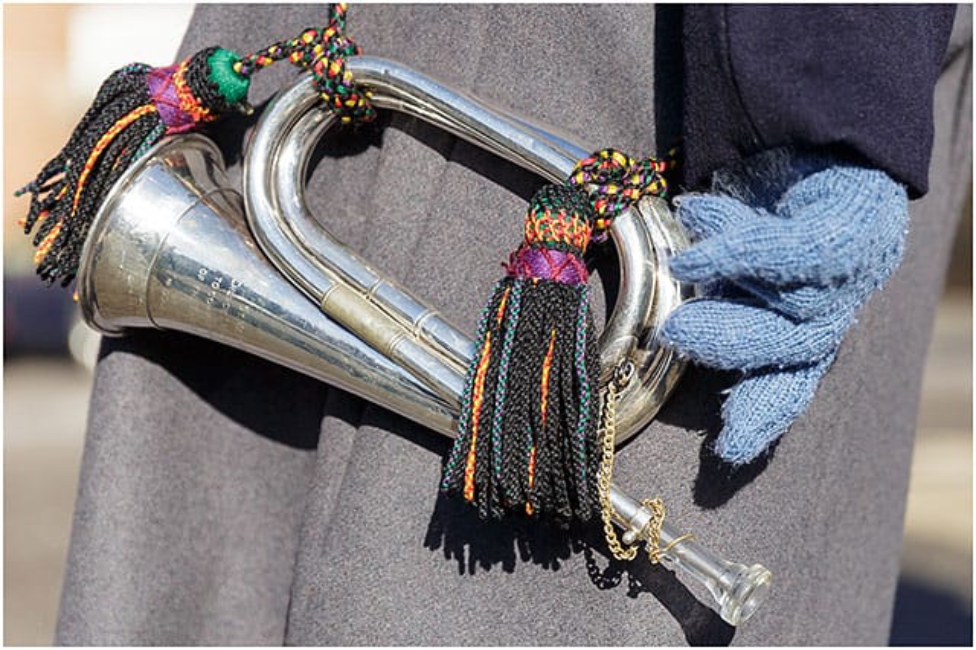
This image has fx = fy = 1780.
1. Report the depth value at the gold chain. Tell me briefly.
933 mm.
